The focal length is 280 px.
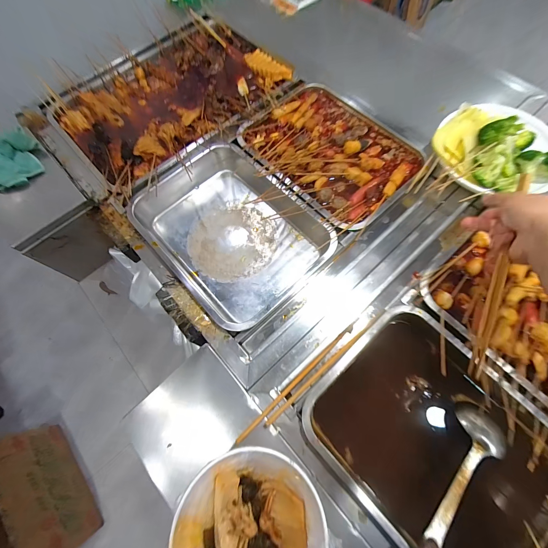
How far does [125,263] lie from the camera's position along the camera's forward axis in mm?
668

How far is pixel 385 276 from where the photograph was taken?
535 millimetres

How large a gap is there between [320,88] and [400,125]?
1.887 feet

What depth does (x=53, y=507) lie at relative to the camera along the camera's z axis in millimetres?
942

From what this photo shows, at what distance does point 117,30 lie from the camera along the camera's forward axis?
0.78 metres

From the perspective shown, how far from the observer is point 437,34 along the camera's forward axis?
1844mm

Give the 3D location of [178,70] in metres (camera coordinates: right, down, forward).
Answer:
(-0.269, -0.577, 0.782)

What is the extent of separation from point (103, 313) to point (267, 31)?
139.0 centimetres

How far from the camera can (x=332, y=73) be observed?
43.32 inches

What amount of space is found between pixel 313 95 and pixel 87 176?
59.2cm

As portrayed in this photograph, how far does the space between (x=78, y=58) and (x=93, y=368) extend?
123.7 cm

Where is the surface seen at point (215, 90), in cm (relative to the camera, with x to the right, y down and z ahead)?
(-15.7, -49.0, 73.9)

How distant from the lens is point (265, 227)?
64.4cm

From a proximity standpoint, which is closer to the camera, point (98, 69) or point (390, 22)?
point (98, 69)

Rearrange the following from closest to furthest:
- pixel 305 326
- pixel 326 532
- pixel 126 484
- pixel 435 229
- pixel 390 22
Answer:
pixel 326 532 < pixel 305 326 < pixel 435 229 < pixel 390 22 < pixel 126 484

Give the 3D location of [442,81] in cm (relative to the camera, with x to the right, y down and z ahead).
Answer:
(59.4, -68.0, 97.4)

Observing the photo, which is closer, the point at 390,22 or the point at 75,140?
the point at 75,140

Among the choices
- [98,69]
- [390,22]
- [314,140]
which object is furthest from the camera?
[390,22]

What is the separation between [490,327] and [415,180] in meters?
0.34

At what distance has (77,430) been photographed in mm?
1171

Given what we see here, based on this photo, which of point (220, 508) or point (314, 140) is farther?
point (314, 140)

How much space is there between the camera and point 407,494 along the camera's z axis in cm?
45.1

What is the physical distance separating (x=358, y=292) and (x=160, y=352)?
1.16 meters
